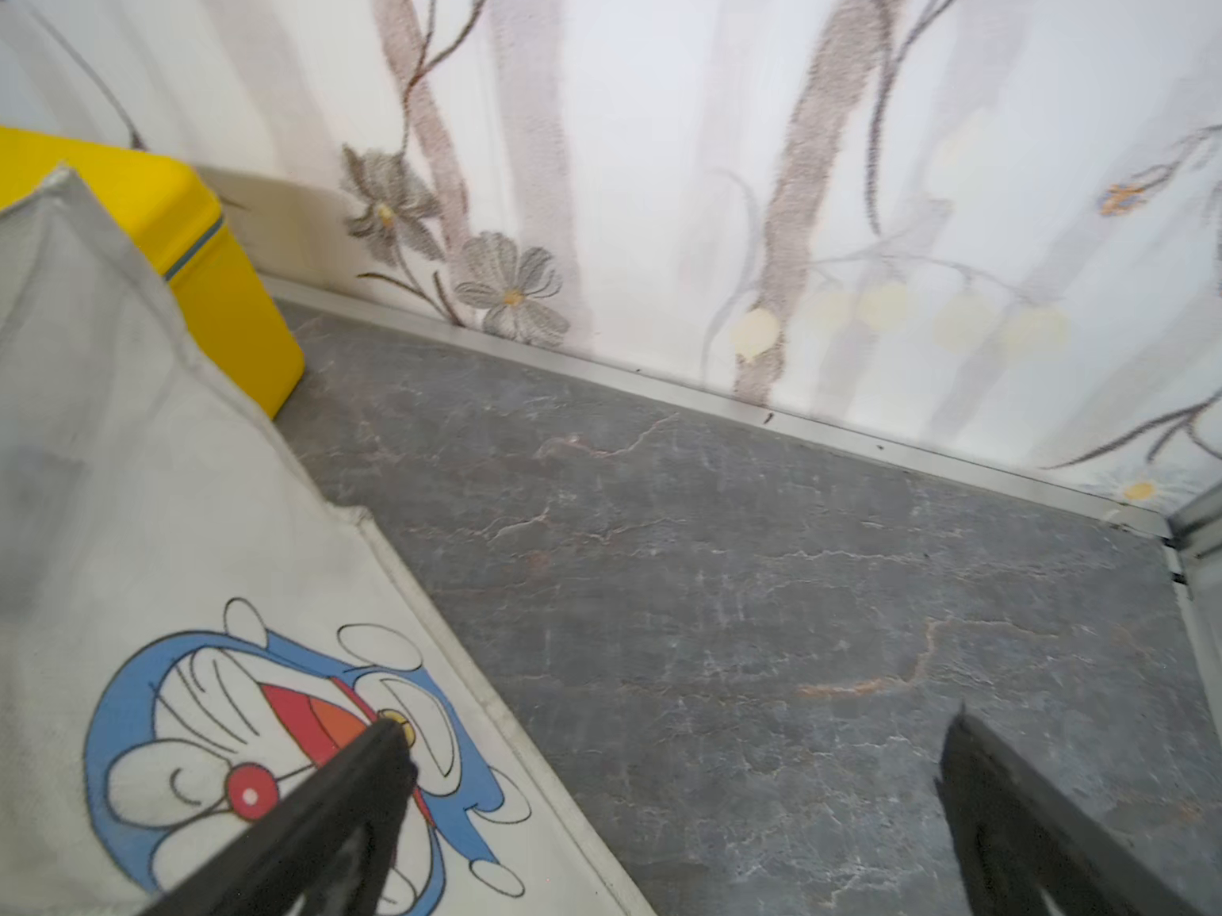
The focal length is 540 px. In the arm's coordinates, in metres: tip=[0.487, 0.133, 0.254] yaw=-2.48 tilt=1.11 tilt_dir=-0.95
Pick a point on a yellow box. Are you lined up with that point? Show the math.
Yellow box: at (163, 201)
Spot straight below the gripper: (626, 841)
Offset right in the picture ≈ -0.263 m
Offset up in the picture ≈ 0.248 m
Picture right, in the arm's axes = (cos(yaw), sin(yaw)) = (cos(-2.48), sin(-2.48)) = (-0.789, -0.614)
Picture up, in the arm's axes = (-sin(yaw), cos(yaw)) = (0.614, -0.789)
Move = offset right × picture right + offset up × picture up = -0.263 × (-0.789, -0.614) + 0.248 × (0.614, -0.789) = (0.360, -0.034) m
New position = tip + move = (0.487, 0.133) + (0.360, -0.034) = (0.847, 0.099) m
Length of the move = √(0.360² + (-0.034)²) = 0.362 m
Lined up (within 0.02 m)? 0.362 ≥ 0.02, so no
